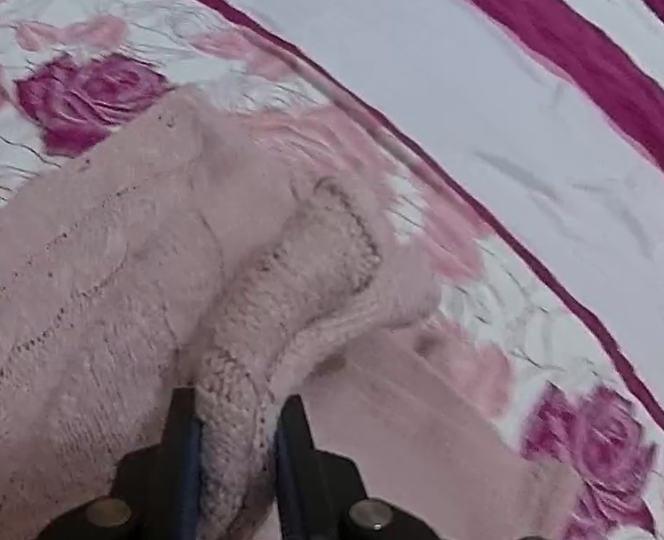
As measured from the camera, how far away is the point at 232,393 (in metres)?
0.120

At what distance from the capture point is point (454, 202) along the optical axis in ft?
1.050

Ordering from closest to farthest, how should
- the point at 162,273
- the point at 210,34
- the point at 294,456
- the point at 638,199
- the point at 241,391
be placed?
the point at 294,456 → the point at 241,391 → the point at 162,273 → the point at 210,34 → the point at 638,199

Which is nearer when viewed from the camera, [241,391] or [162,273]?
[241,391]

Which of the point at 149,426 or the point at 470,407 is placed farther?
the point at 470,407

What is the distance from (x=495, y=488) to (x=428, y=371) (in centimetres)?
6.5

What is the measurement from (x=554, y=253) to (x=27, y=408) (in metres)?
0.305

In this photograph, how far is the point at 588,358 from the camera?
30.1cm

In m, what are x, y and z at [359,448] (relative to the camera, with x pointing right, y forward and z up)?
(0.013, 0.217, -0.074)

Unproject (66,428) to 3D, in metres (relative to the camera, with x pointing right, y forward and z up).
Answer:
(-0.074, 0.135, -0.046)

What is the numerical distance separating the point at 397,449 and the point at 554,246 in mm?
183

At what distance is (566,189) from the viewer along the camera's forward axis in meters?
0.361

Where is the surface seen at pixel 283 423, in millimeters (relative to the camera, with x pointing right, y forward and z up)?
(-10, 114, -33)

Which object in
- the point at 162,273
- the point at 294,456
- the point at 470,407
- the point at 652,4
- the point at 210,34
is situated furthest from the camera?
the point at 652,4

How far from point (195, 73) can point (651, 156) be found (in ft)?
1.277

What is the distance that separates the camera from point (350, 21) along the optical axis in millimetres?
375

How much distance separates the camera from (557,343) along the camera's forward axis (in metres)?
0.298

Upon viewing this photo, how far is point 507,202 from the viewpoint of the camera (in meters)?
0.336

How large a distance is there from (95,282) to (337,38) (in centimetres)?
27.7

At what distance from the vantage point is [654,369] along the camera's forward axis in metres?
0.316

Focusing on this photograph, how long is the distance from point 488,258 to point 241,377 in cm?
22.1

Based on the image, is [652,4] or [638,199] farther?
[652,4]

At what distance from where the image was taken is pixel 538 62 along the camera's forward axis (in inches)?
16.83
